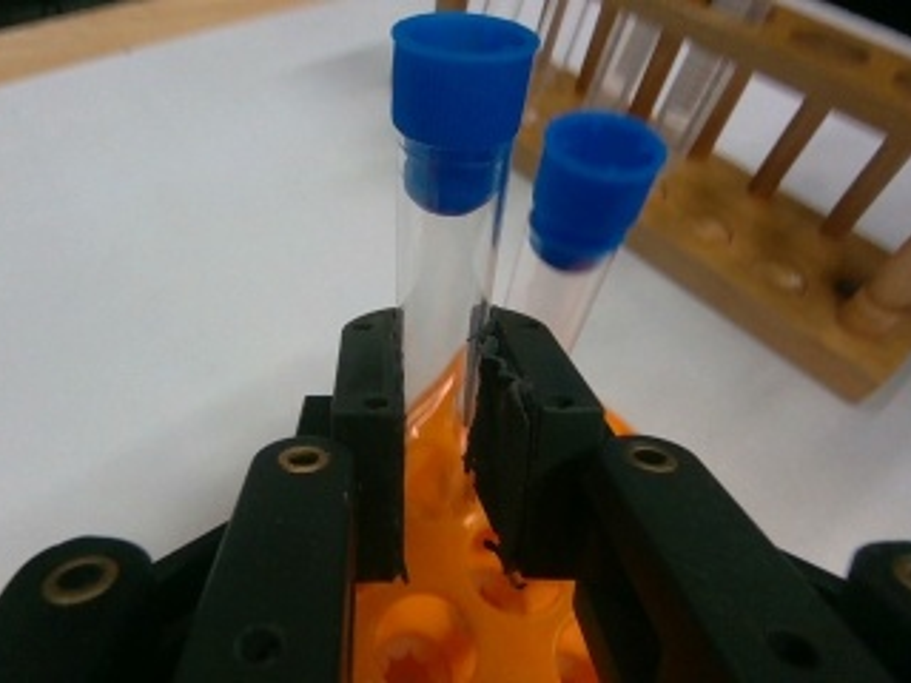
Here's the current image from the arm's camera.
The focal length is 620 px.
Assuming x increases rightward, does the blue-capped tube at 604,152 have a smaller x-coordinate than the image's centre pixel?
=> no
Does the right side of the frame lie nearer to the blue-capped tube than the left side does?
=> yes
If every pixel's x were replaced by width minus x, which side would the wooden rack at 844,303 land on, right or left?
=> left
